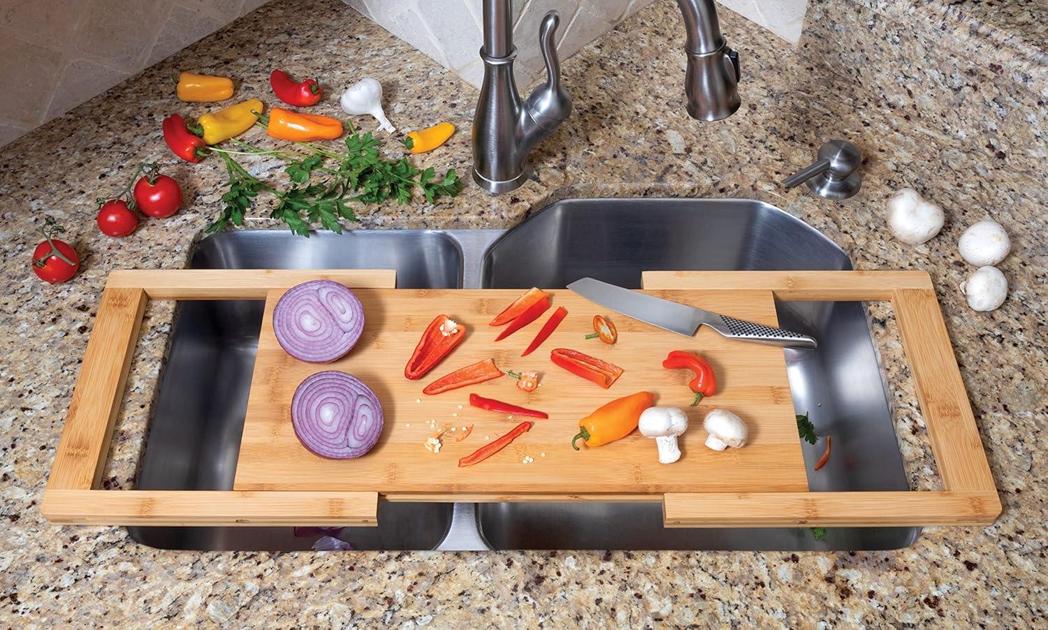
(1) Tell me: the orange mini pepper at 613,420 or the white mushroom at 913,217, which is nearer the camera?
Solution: The orange mini pepper.
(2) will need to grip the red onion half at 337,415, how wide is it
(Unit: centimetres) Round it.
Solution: 9 centimetres.
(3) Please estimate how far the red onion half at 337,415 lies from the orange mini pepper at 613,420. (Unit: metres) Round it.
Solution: 0.25 metres.
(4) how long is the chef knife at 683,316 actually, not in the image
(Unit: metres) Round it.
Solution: 0.25 metres.
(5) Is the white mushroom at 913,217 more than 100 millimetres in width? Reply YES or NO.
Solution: NO.
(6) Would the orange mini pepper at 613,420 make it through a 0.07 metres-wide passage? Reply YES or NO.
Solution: YES.
